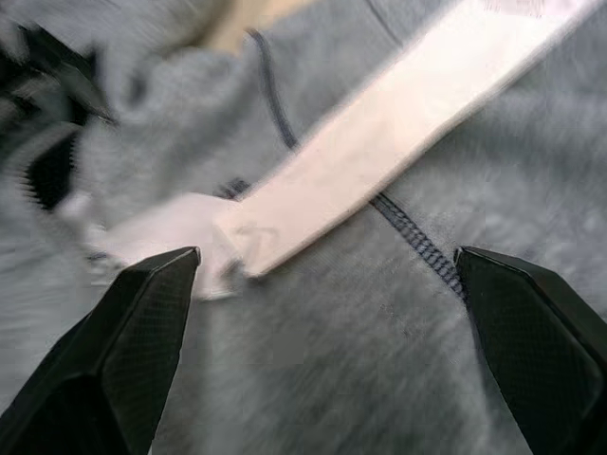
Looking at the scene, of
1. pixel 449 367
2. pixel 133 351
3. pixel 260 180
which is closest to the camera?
pixel 133 351

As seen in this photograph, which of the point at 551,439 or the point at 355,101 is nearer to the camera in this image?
the point at 551,439

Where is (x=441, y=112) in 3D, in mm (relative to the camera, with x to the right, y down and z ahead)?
(41, -33, 106)

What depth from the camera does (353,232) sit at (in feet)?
0.356

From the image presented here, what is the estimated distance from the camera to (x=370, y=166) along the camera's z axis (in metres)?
0.110

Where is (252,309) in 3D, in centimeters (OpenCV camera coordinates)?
(-1.3, 2.4, 10.8)

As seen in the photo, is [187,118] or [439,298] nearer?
[439,298]

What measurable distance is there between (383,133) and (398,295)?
0.156ft

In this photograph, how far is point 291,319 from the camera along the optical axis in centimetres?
10.3

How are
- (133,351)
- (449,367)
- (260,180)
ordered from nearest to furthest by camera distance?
1. (133,351)
2. (449,367)
3. (260,180)

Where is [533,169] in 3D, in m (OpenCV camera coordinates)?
(0.063, -0.016, 0.100)

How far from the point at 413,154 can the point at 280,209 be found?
42mm

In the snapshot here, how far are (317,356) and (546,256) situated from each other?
0.207 feet

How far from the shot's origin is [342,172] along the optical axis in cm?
11.3

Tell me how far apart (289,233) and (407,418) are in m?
0.057

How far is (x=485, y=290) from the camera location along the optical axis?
0.086m

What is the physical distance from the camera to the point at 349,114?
11.7 centimetres

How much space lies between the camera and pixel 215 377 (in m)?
0.102

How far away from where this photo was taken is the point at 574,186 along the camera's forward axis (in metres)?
0.095

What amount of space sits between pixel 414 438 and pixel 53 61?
0.188 metres

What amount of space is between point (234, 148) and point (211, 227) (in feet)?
0.121

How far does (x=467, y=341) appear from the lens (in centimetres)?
9.1
